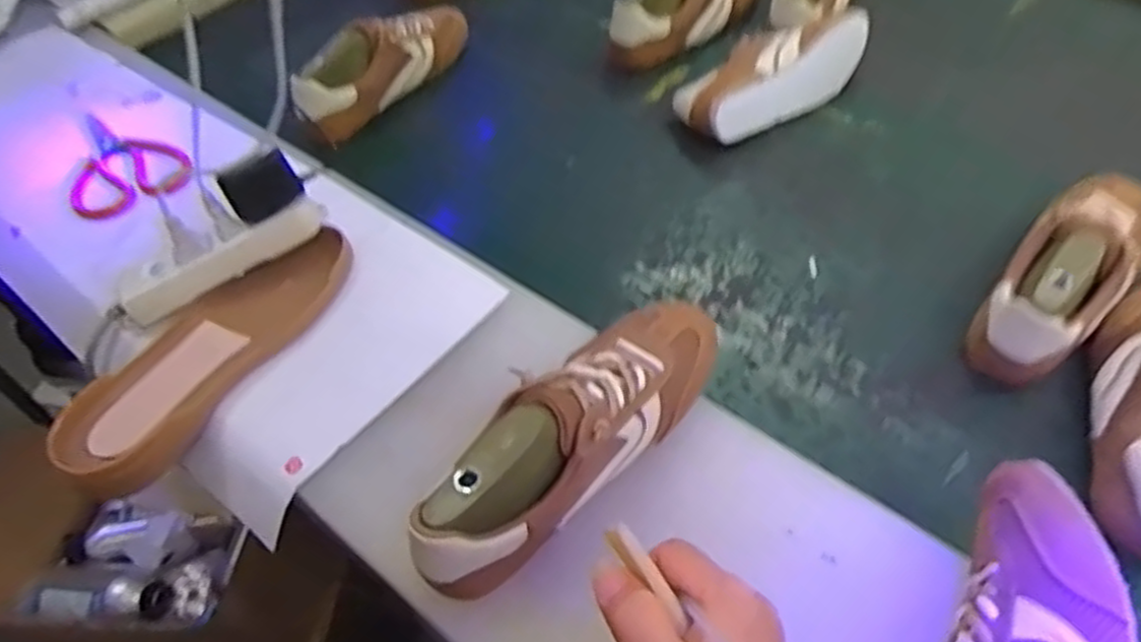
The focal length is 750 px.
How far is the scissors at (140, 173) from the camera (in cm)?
75.6
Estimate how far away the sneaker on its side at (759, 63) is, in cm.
83.1
